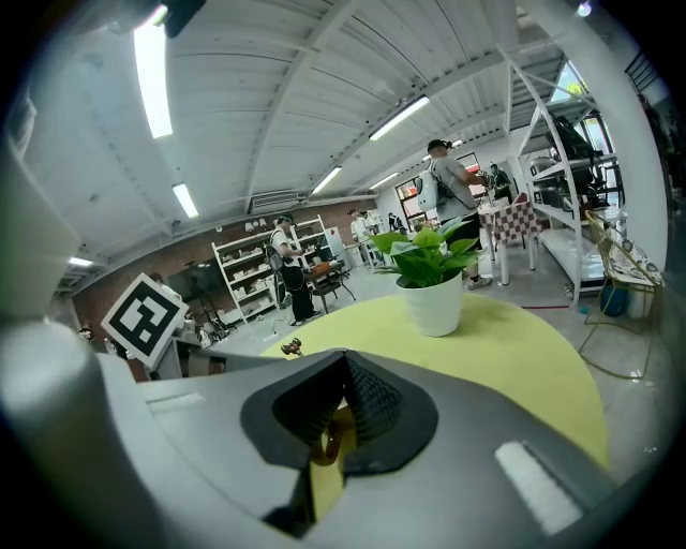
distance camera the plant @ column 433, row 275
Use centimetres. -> Depth: 22.2 cm.
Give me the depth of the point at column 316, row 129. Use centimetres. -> It's 199.6 cm away.
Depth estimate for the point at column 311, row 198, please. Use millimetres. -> The point at column 311, row 198 sits about 4419 mm away.
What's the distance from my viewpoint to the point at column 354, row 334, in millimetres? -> Maybe 348 mm.
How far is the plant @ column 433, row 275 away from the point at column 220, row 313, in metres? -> roughly 4.208 m
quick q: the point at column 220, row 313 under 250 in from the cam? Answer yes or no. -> Yes
